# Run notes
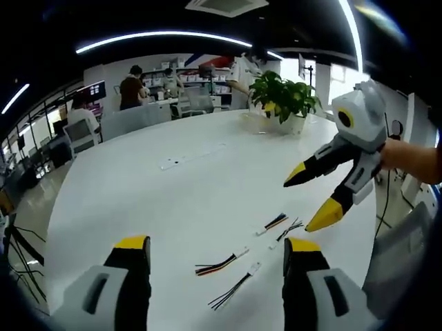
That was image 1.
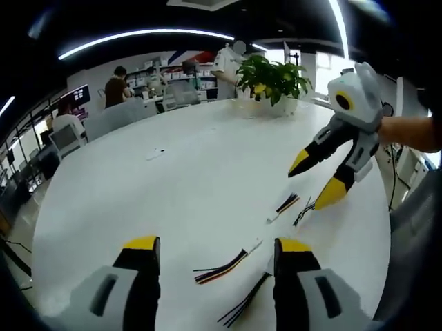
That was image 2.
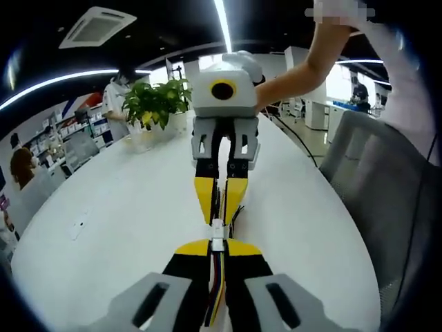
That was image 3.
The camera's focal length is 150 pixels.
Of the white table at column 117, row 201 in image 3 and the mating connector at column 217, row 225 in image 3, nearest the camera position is the mating connector.
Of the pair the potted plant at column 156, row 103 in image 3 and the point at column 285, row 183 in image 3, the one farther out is the potted plant at column 156, row 103 in image 3.
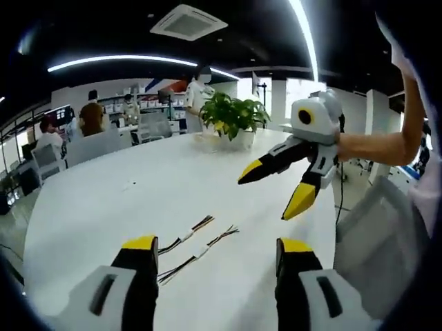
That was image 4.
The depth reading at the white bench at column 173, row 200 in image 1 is 31.2 centimetres.
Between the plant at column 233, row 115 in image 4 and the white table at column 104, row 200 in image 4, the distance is 68.1 centimetres.
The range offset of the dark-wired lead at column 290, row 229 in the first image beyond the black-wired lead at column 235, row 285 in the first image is 7.9 centimetres.
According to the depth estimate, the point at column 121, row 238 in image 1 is 21.5 centimetres from the camera.
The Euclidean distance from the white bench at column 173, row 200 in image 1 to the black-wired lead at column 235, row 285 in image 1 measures 22.1 centimetres.
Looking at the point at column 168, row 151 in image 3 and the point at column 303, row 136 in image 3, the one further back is the point at column 303, row 136 in image 3.
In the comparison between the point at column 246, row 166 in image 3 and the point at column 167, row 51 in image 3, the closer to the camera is the point at column 246, row 166 in image 3.
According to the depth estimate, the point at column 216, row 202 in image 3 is 15.5 centimetres from the camera.
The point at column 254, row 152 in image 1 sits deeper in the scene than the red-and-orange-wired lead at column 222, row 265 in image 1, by 32.3 centimetres.
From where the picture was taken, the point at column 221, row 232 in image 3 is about 12.5 centimetres away.
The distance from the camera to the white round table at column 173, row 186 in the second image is 26.3 centimetres.
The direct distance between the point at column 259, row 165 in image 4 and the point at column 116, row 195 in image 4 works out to 41.8 centimetres.
